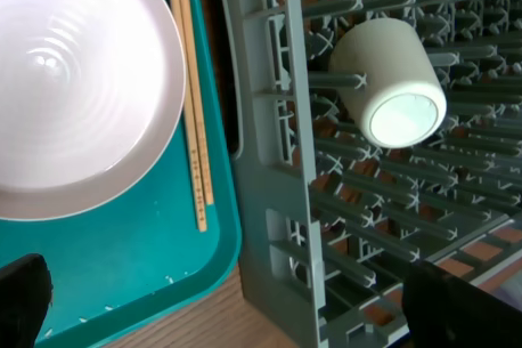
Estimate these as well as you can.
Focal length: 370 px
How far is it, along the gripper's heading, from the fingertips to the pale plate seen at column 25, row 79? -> approx. 16.1 cm
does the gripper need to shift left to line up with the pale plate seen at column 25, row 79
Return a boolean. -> true
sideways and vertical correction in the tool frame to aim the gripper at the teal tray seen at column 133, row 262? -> 7.5 cm to the left and 14.3 cm down
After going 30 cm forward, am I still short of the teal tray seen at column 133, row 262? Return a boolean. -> false
